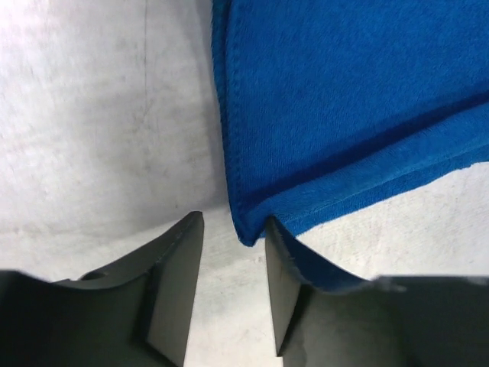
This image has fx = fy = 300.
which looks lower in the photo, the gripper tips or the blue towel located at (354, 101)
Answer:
the gripper tips
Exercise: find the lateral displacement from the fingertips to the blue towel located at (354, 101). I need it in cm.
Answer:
right 6.0 cm
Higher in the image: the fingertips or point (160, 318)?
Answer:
the fingertips
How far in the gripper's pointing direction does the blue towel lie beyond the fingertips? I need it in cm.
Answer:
4.7 cm
